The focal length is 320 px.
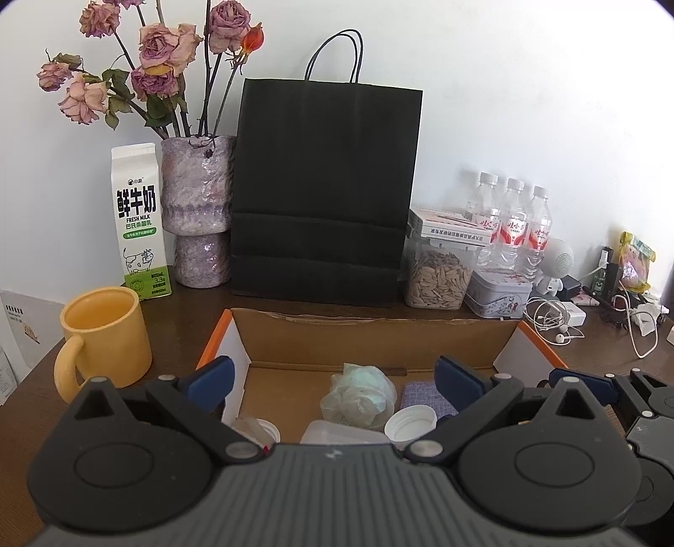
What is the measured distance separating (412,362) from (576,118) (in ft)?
2.025

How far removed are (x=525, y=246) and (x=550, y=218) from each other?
8.0 centimetres

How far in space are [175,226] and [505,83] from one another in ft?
2.036

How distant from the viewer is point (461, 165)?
1.657 feet

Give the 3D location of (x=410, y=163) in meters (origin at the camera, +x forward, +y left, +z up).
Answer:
(0.393, -0.101, 0.158)

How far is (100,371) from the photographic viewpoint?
23.3 centimetres

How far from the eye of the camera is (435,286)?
18.29 inches

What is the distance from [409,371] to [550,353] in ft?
0.519

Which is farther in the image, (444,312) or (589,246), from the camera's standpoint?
(589,246)

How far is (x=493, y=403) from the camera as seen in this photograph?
0.075 m

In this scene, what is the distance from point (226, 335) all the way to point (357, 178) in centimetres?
26.8

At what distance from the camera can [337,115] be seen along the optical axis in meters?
0.383

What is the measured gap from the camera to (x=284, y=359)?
320 millimetres

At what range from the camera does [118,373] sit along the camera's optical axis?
0.247 meters

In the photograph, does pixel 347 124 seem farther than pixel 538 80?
No

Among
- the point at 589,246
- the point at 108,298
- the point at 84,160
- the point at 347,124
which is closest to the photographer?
the point at 108,298

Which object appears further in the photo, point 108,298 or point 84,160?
point 84,160

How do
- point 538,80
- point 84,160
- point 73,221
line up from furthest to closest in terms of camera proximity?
point 73,221 → point 84,160 → point 538,80

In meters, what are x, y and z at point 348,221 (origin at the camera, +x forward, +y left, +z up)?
(0.433, -0.018, 0.083)

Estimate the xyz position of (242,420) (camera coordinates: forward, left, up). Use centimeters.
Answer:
(23.2, 7.6, -11.5)

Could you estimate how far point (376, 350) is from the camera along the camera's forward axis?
320 mm

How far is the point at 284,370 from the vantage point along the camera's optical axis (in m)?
0.319

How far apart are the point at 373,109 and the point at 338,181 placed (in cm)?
11.1
